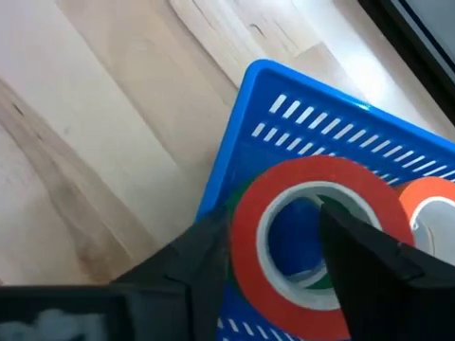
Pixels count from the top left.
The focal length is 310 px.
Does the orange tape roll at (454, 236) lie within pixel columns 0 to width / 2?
no
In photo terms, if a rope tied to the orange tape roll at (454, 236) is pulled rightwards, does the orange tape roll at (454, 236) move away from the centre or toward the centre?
away from the centre
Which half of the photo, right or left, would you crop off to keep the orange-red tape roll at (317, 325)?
left
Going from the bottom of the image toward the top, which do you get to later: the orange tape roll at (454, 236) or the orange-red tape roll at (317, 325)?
the orange tape roll
